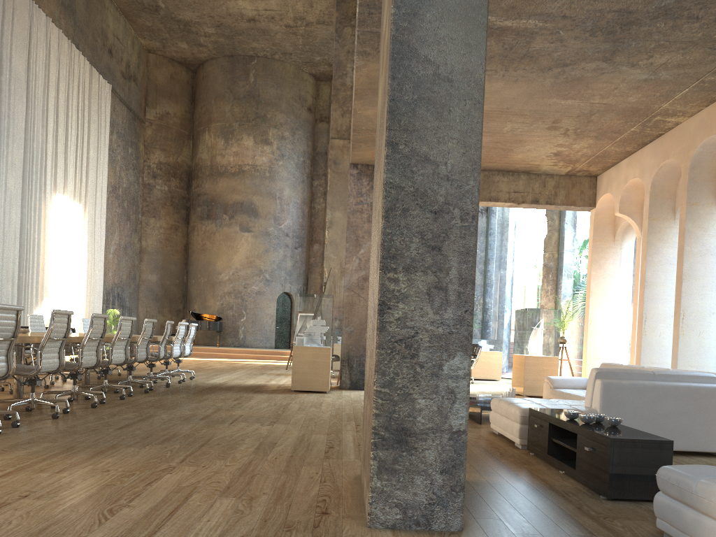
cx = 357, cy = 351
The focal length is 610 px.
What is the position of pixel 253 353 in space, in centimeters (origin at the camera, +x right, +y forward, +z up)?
(-369, 2169, -7)

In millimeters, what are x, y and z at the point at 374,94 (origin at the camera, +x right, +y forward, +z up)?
(199, 7448, 3122)

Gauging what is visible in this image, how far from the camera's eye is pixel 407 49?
281 centimetres

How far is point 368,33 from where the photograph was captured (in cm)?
598

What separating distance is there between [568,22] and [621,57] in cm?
98

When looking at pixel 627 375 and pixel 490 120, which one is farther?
pixel 490 120

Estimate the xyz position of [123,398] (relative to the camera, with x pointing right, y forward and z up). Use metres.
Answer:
(-2.87, 7.51, -0.58)

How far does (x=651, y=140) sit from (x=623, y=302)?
2109 cm

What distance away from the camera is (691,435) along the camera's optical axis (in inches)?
207

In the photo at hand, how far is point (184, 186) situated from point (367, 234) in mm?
17012

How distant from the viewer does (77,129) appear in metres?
17.5

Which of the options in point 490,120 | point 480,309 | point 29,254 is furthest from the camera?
point 480,309

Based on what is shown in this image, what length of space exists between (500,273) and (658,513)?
25.9 m

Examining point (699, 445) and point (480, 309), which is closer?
point (699, 445)

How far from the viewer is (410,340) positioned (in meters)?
2.84

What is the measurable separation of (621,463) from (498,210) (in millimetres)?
46396

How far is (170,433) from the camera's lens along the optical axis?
5.23 metres

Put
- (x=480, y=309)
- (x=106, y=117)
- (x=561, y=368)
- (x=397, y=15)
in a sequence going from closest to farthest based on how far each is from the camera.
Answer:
(x=397, y=15) → (x=561, y=368) → (x=480, y=309) → (x=106, y=117)

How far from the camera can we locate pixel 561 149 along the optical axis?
9228 millimetres

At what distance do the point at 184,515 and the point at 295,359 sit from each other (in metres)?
6.70

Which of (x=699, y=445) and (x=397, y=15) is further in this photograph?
(x=699, y=445)

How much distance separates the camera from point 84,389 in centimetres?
859

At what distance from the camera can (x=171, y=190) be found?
24.6 meters
